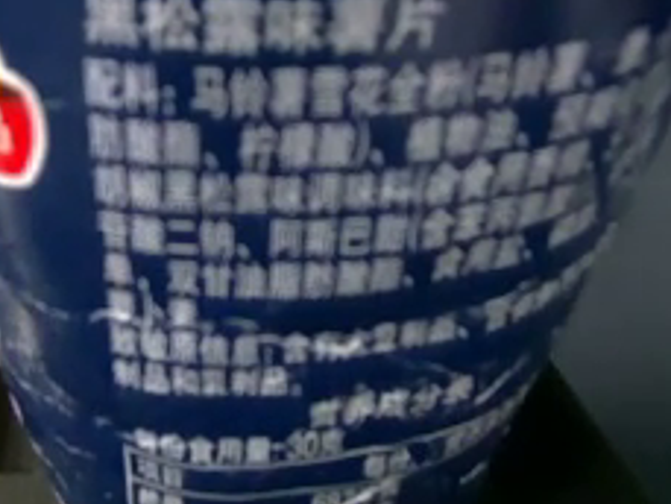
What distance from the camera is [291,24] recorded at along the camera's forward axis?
40 millimetres

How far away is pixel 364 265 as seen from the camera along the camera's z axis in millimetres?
51

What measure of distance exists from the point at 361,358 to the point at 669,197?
293 mm

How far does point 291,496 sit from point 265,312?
0.75 inches

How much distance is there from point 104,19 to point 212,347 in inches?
0.85

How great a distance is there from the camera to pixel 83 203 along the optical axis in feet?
0.156

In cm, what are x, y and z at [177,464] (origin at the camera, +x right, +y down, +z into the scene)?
(-1.0, 1.4, 6.3)

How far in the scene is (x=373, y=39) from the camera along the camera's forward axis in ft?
0.136

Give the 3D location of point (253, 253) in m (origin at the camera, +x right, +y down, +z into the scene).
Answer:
(-0.004, 0.000, 0.050)

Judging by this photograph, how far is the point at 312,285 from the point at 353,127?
0.010 meters

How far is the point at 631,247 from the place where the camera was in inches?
12.44

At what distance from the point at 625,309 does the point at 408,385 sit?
251mm

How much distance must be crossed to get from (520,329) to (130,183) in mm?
27

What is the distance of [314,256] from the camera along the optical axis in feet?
0.165

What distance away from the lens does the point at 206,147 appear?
4.5 centimetres

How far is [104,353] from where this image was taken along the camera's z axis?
0.056 m

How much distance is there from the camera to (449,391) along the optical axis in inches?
2.48

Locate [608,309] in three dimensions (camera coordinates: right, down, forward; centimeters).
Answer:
(7.6, 1.6, 29.9)
